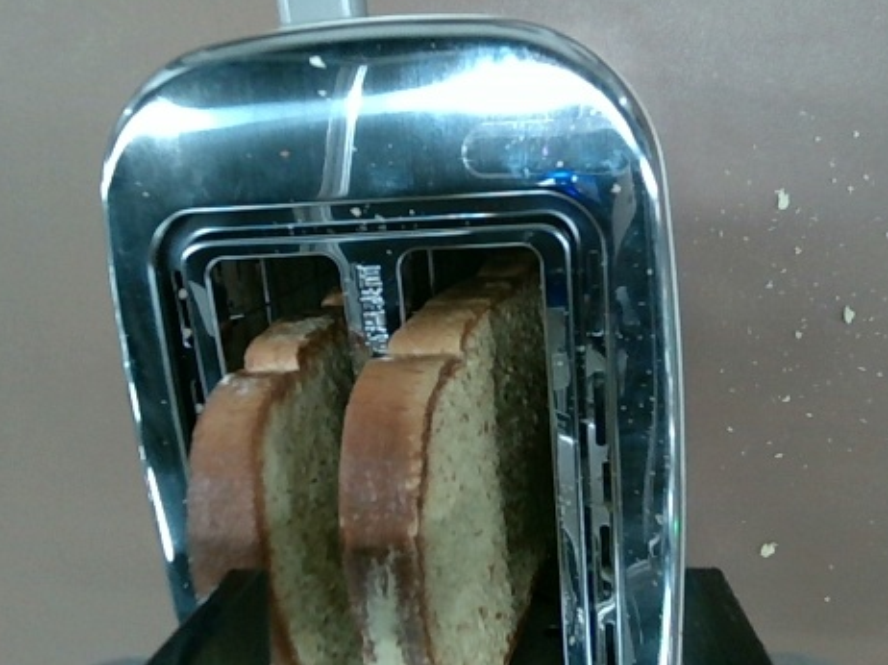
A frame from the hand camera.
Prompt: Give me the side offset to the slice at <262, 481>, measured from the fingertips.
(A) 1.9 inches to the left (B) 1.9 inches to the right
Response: A

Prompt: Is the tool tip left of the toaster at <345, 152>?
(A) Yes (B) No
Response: B

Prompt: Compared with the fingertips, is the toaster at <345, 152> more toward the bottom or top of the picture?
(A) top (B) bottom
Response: A

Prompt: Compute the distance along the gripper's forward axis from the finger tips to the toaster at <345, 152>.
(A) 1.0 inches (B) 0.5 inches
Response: A

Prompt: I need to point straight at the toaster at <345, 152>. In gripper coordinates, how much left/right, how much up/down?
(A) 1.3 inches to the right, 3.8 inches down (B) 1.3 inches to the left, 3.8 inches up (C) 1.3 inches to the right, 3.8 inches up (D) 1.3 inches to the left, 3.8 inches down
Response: B

